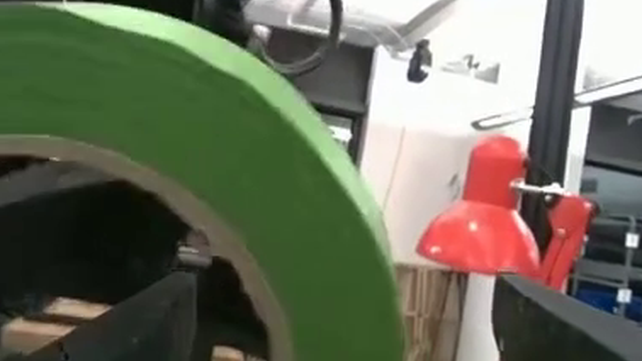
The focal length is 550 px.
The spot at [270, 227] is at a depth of 89 mm.
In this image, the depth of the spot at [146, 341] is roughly 77 mm.
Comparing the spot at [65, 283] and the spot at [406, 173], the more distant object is the spot at [406, 173].
